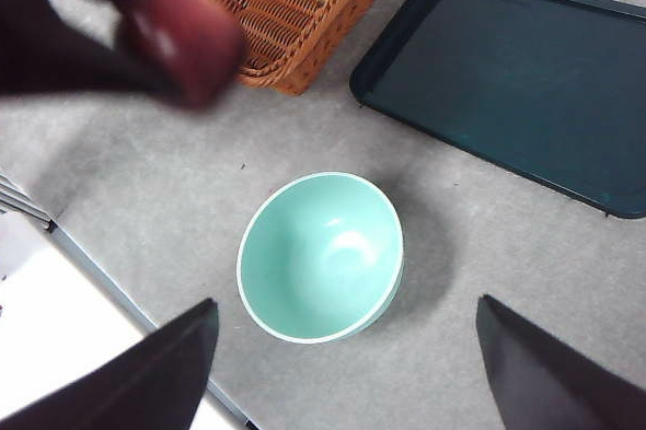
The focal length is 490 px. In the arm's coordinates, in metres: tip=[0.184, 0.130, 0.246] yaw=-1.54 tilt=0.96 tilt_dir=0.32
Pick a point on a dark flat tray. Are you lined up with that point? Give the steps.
Dark flat tray: at (530, 86)
Going straight down, the gripper lands at: (481, 416)
Gap right in the image ≈ 0.069 m
Gap up in the image ≈ 0.233 m
Image right, in the arm's axes = (cos(yaw), sin(yaw)) = (cos(-1.54), sin(-1.54)) = (0.031, -1.000)
Image up, in the arm's axes = (-sin(yaw), cos(yaw)) = (1.000, 0.031)
Move = gap right × image right + gap up × image up = 0.069 × (0.031, -1.000) + 0.233 × (1.000, 0.031) = (0.235, -0.062) m
Goal = tip + move = (0.184, 0.130) + (0.235, -0.062) = (0.419, 0.068) m
Distance to move = √(0.235² + (-0.062)²) = 0.243 m
Lined up (within 0.02 m)? 0.243 ≥ 0.02, so no
